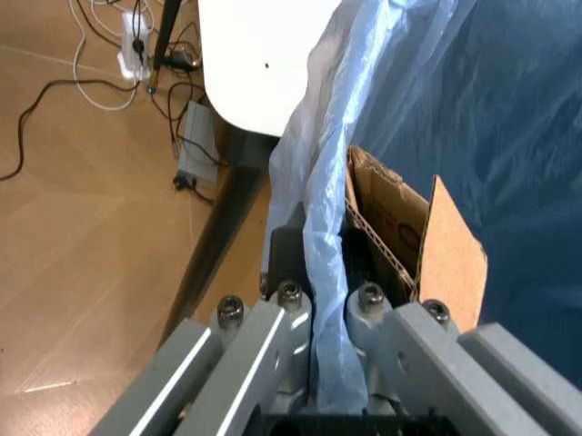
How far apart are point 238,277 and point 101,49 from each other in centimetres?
80.2

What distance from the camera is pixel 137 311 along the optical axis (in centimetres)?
81.3

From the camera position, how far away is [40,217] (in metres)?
0.78

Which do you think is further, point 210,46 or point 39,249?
point 39,249

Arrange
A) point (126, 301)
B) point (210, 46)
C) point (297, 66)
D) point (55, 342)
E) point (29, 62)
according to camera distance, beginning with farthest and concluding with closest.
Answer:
point (29, 62)
point (126, 301)
point (55, 342)
point (297, 66)
point (210, 46)

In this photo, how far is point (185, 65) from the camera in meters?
1.20

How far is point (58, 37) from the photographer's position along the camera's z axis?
3.281ft

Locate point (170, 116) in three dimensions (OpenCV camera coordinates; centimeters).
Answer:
(-44.9, -28.9, 109.5)

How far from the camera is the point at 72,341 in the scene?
2.361 feet

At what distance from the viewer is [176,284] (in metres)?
0.89

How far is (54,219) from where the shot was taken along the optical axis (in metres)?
0.80

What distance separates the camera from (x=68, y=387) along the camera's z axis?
68.7cm

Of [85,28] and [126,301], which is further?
[85,28]

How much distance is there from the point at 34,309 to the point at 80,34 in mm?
754

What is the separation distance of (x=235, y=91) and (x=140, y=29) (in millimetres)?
1012

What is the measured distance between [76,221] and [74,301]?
0.17 meters

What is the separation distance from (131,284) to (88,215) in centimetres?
19.7

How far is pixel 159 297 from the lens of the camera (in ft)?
2.80

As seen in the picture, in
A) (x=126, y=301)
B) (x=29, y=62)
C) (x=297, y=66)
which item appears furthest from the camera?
(x=29, y=62)

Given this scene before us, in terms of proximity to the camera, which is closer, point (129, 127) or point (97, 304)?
point (97, 304)

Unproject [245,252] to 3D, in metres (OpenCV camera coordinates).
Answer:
(-0.159, 0.085, 1.032)

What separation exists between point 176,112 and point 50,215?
0.49m

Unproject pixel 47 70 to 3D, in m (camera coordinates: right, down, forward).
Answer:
(-0.784, -0.361, 0.939)
